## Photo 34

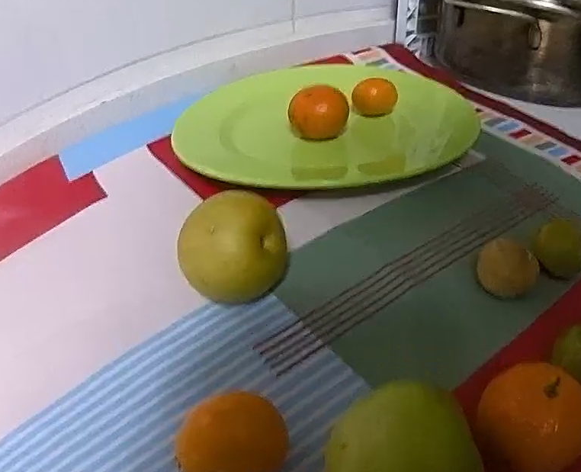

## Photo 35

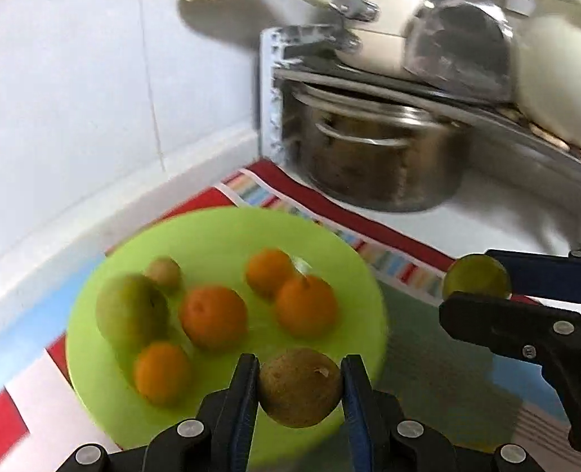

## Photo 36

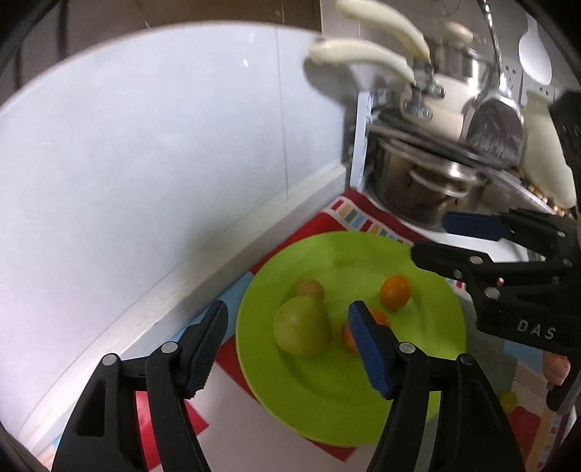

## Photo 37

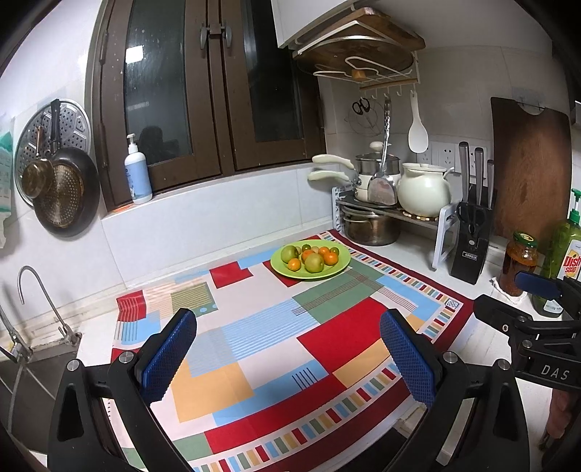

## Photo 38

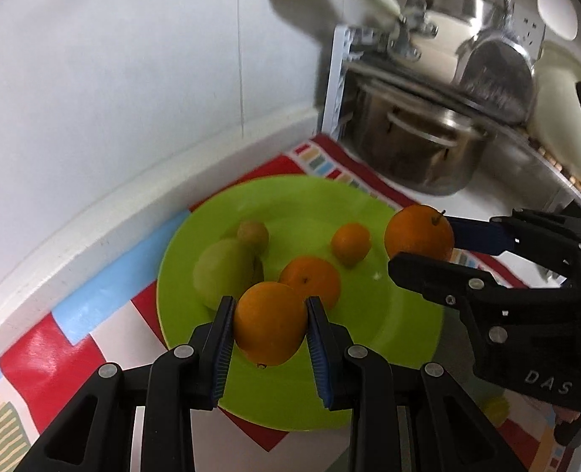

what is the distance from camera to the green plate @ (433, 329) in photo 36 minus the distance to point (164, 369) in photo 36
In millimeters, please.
112 mm

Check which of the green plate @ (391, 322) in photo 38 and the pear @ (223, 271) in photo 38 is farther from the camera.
The green plate

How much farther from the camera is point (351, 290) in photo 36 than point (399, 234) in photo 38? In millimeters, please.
97 mm

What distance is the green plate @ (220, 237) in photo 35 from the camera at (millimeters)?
288 mm

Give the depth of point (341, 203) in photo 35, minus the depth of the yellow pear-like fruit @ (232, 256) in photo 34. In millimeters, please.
166 mm

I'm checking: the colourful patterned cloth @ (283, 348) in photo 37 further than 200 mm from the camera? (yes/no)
Yes

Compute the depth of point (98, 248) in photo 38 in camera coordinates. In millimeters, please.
162 mm

